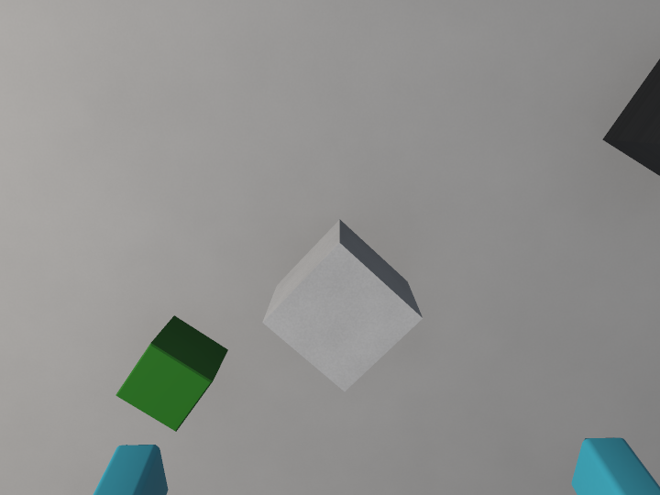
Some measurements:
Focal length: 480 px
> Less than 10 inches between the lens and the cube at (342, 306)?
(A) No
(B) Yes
(B) Yes
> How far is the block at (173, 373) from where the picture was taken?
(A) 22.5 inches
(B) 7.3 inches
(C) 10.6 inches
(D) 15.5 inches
(B) 7.3 inches
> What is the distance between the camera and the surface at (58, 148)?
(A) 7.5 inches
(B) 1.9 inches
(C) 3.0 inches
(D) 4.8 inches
(A) 7.5 inches
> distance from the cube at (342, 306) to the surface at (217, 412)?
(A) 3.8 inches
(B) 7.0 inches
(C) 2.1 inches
(A) 3.8 inches
